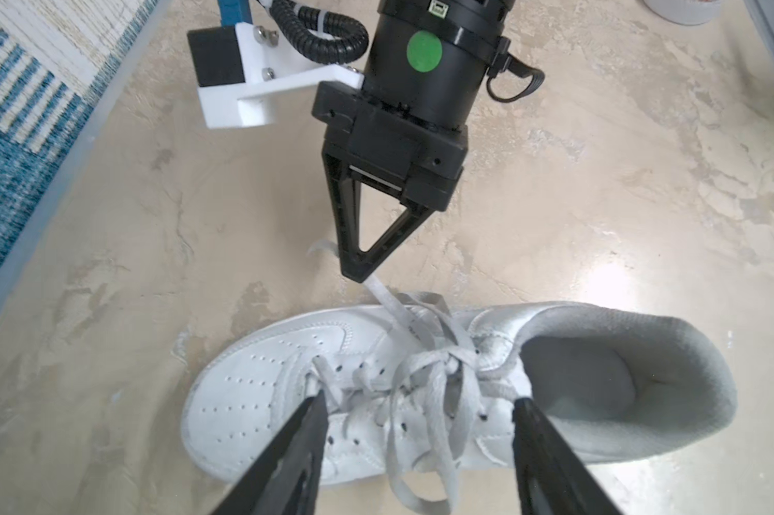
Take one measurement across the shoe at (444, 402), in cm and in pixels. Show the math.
Real size ≈ 25.7 cm
Opposite edges: (202, 371), (706, 436)
Apparent size = √((706 - 202)² + (436 - 371)²) = 508 px
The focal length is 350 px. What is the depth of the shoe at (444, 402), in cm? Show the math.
Depth = focal length · real size / apparent size = 350 · 25.7 / 508 = 17.7 cm
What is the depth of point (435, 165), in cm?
14.0
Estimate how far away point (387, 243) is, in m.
0.20
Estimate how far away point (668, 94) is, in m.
0.37
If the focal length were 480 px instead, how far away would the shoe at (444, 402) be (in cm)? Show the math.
Depth = focal length · real size / apparent size = 480 · 25.7 / 508 = 24.3 cm
